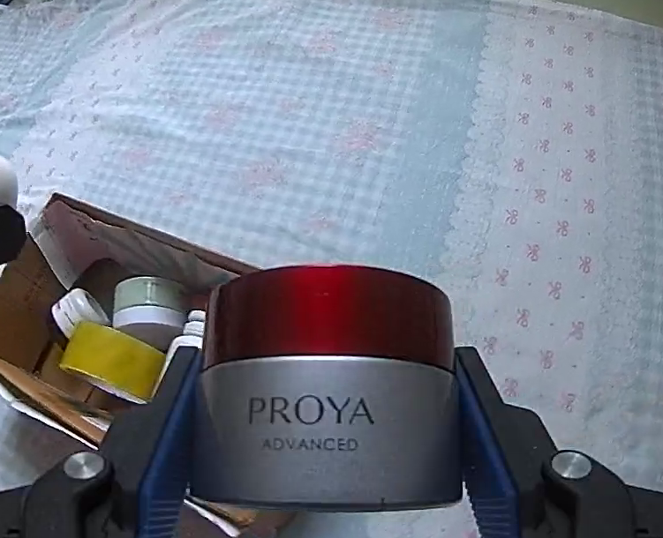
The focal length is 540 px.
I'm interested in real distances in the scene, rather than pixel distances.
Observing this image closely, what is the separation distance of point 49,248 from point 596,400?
1.666 ft

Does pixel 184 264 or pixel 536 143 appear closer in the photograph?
pixel 184 264

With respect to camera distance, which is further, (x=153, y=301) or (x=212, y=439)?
(x=153, y=301)

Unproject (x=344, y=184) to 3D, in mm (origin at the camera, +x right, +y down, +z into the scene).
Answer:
(13, -82, 526)

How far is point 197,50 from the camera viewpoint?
0.682 meters

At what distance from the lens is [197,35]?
0.698 metres

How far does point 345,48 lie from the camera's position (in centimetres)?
61.9

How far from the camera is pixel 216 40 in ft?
2.243

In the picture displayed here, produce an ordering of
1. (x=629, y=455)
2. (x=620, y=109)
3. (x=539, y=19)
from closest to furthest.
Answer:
(x=629, y=455)
(x=620, y=109)
(x=539, y=19)

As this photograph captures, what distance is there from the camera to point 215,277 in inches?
16.93

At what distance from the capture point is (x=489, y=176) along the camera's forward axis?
1.632 feet

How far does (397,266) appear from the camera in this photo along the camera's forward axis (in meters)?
0.474

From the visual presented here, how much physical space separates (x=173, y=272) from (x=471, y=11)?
47.3 cm

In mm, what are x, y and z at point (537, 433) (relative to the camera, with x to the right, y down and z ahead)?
(35, 28, 85)

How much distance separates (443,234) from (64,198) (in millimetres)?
359

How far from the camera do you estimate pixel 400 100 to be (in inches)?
22.20

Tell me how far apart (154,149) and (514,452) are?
603 mm

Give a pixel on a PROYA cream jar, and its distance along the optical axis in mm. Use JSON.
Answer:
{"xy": [328, 398], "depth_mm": 81}
